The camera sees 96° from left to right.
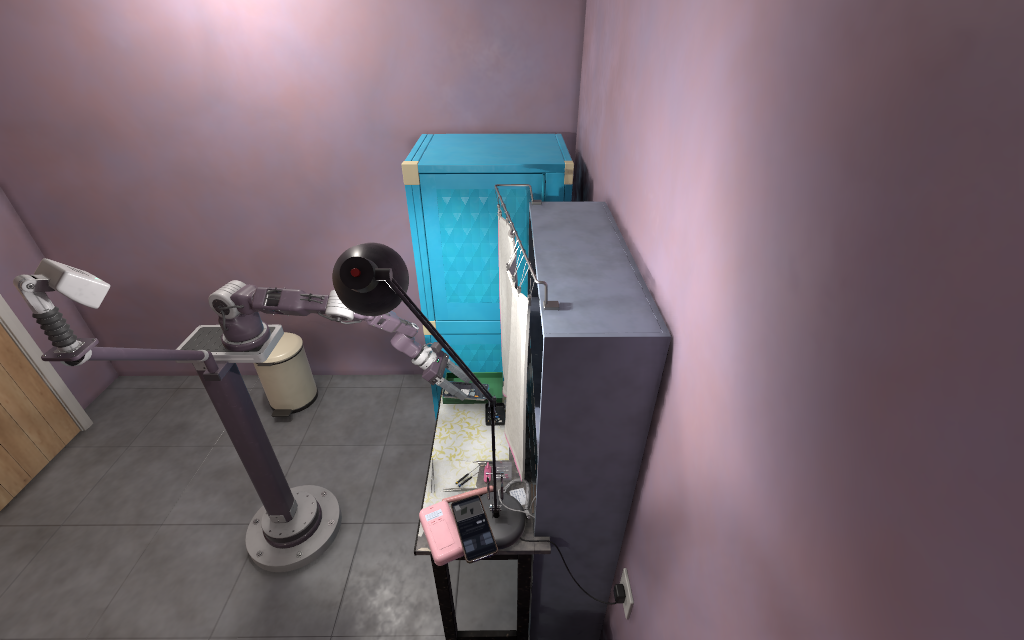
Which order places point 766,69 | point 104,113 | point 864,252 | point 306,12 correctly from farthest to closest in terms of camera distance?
point 104,113 → point 306,12 → point 766,69 → point 864,252

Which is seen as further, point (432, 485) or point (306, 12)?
point (306, 12)

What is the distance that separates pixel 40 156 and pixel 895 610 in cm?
302.4

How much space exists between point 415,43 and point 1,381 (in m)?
2.27

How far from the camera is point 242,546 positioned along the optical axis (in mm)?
1876

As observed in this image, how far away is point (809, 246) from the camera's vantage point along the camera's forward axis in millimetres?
452

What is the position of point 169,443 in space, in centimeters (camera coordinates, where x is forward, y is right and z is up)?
(231.5, -170.0, -61.3)

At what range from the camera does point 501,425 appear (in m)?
1.48

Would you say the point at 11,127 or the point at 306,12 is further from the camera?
the point at 11,127

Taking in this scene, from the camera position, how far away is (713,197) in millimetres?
664

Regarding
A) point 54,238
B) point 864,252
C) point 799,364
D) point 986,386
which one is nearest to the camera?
point 986,386

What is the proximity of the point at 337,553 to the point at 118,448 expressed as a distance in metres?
1.35

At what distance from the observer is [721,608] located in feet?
2.11

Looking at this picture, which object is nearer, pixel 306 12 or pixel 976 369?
pixel 976 369

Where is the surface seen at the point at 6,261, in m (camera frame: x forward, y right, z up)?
(2.123, -2.302, 0.266)

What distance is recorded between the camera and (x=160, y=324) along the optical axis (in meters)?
2.53

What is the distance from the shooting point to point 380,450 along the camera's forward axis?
227.8 centimetres

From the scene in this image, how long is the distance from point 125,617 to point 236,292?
1356 millimetres

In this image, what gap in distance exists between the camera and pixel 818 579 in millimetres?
441

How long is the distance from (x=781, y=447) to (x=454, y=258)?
1413 millimetres

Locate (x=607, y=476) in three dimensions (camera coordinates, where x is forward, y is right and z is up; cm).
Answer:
(104.5, 21.4, -35.1)

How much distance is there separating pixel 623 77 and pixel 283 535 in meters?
1.96

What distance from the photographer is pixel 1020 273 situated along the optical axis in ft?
0.87
